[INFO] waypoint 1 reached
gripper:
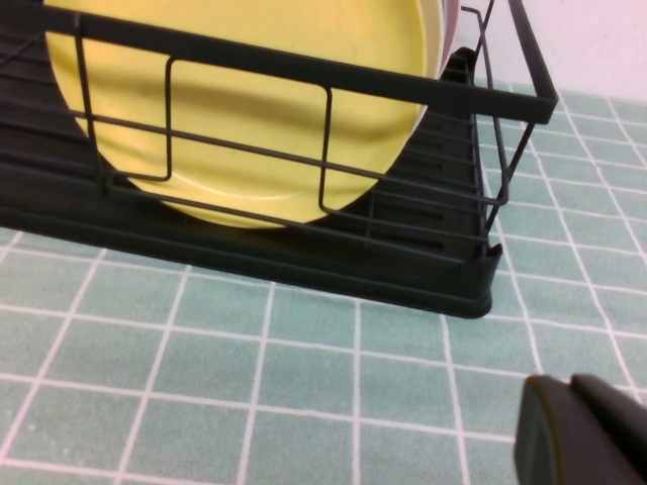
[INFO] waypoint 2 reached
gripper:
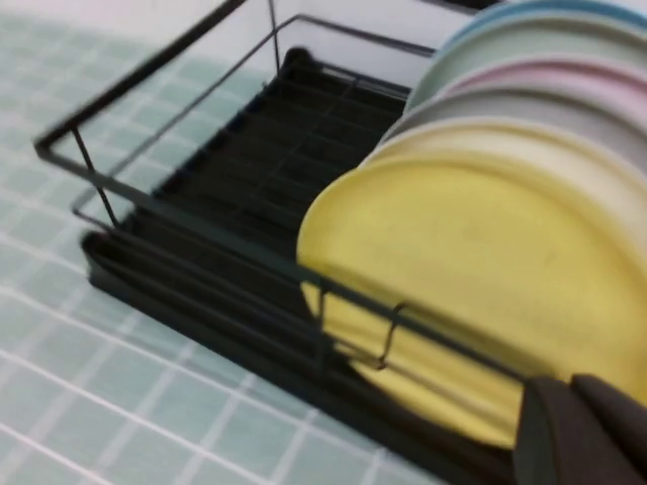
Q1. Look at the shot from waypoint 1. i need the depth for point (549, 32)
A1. 21.5 inches

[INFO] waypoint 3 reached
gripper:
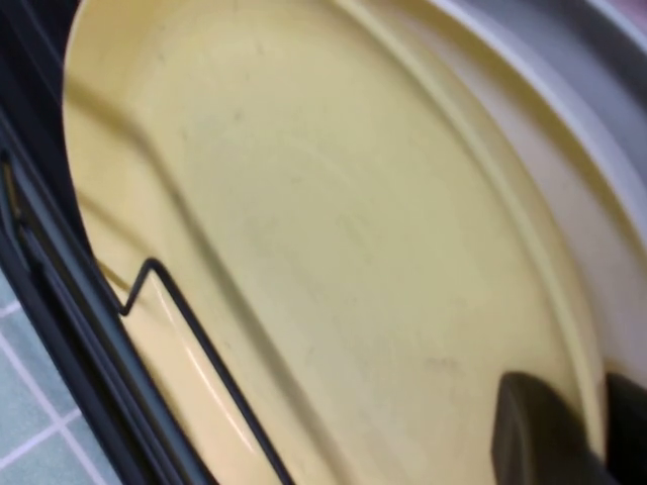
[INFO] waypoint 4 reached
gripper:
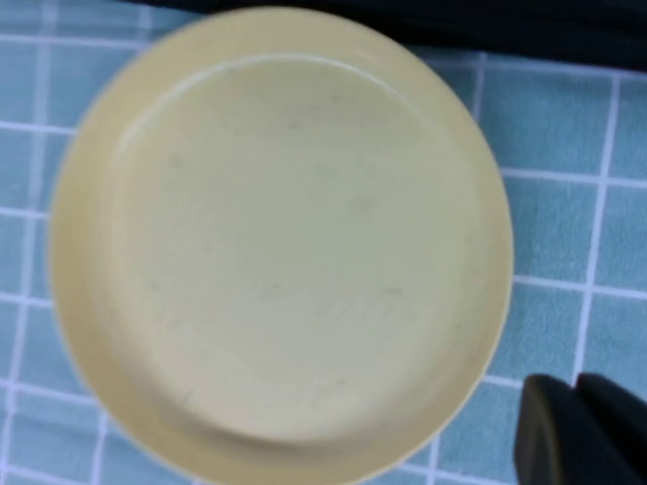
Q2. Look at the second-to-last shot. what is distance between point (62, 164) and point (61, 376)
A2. 3.6 inches

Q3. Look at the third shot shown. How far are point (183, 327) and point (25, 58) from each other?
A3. 5.9 inches

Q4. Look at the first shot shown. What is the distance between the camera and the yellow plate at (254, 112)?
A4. 13.3 inches

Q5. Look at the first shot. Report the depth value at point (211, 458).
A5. 10.5 inches

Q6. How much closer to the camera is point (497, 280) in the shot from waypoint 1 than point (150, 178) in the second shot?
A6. 5.9 inches

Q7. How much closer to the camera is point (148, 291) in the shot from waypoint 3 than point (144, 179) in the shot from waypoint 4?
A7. 1.7 inches

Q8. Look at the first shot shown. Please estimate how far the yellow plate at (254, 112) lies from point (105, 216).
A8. 4.2 inches

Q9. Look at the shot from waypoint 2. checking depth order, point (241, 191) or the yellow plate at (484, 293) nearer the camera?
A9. the yellow plate at (484, 293)

